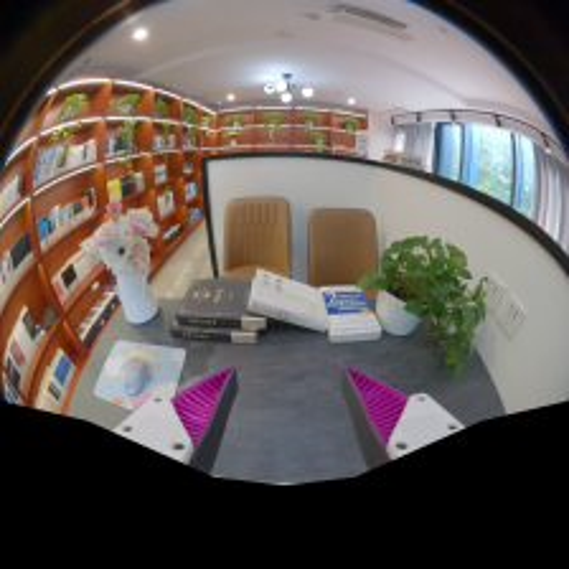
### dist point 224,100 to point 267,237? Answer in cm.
It comes to 377 cm.

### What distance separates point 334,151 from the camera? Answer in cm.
The camera is 387 cm from point 334,151.

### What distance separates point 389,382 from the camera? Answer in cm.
Around 43 cm.

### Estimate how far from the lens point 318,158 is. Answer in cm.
It's roughly 124 cm from the lens.

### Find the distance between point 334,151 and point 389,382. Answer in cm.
457 cm or so.

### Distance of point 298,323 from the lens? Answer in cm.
It's 55 cm away.

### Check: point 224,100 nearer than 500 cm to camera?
Yes.

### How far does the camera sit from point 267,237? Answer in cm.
Around 137 cm.

